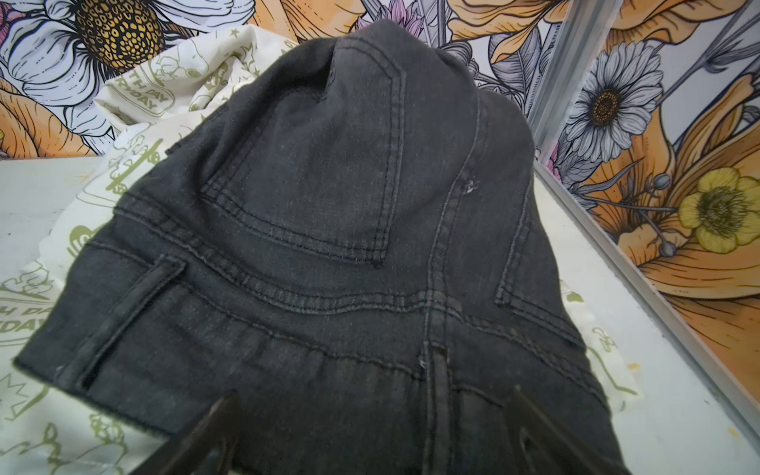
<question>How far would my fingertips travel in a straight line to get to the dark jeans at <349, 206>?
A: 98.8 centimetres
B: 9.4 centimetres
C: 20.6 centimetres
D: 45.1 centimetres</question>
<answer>B</answer>
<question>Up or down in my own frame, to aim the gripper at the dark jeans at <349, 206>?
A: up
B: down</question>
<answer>A</answer>
